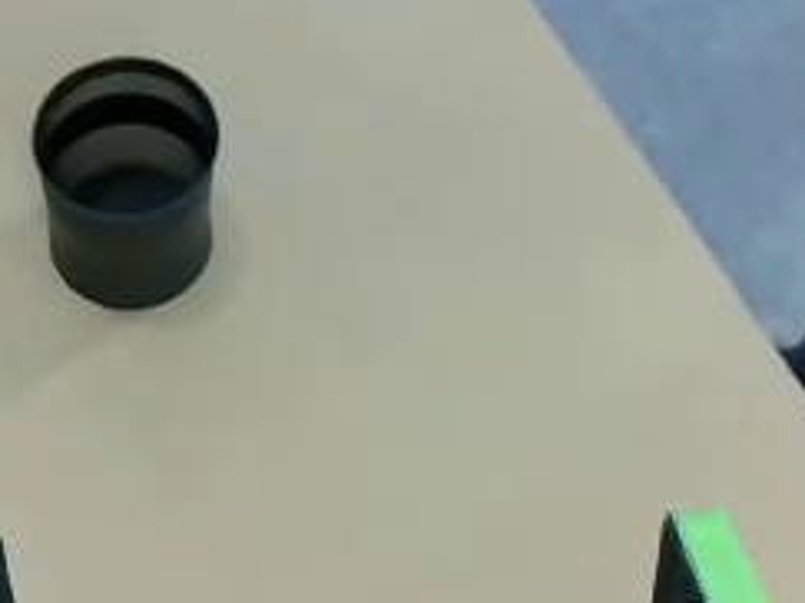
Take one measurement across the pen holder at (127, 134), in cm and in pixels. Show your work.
Physical size: about 12.1 cm
Edge pixels: (125, 57), (125, 309)
Apparent size = 309 - 57 = 252 px
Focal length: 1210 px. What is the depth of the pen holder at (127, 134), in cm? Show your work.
Distance from the camera = focal length * physical size / apparent size = 1210 * 12.1 / 252 = 58.1 cm
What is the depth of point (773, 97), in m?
1.902
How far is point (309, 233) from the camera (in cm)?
61.6
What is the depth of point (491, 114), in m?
0.662
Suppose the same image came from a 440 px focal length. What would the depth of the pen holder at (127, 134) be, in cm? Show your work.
Distance from the camera = focal length * physical size / apparent size = 440 * 12.1 / 252 = 21.1 cm
